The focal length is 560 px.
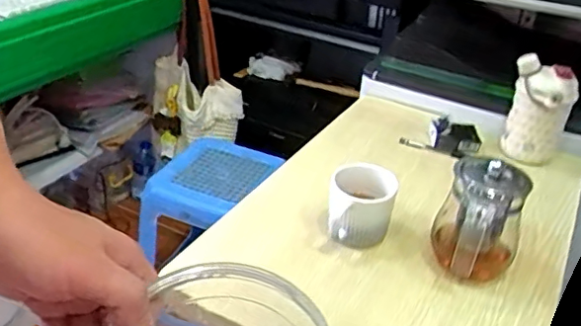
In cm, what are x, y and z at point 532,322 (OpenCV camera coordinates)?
(25.7, 17.0, 59.2)

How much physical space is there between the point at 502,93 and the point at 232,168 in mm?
614

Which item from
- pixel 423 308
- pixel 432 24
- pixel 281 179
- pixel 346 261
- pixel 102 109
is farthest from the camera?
pixel 102 109

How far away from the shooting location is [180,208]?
1.155 m

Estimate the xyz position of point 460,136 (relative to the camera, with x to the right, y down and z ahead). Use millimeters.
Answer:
(271, -42, 885)

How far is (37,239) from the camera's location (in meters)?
0.318

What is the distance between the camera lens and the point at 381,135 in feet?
3.031

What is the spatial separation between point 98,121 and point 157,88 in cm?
18.7

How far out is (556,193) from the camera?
81.3 centimetres

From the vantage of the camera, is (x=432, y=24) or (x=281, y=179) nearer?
(x=281, y=179)

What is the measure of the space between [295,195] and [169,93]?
0.862m

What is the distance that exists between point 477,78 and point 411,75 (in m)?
0.119

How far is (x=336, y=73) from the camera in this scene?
1.470m

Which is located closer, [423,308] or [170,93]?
[423,308]

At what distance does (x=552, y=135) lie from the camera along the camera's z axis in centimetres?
82.4

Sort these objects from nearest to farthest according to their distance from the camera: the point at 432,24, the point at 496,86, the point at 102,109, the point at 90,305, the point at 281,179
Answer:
the point at 90,305
the point at 281,179
the point at 496,86
the point at 432,24
the point at 102,109

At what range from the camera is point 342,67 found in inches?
56.25

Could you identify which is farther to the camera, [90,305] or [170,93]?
[170,93]

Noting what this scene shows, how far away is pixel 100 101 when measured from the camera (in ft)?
4.921

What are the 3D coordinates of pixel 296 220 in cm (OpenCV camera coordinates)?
(0.9, 7.7, 74.4)

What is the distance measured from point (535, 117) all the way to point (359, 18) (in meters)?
0.594

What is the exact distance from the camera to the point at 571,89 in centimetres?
79.6

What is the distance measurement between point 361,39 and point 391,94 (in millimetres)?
314
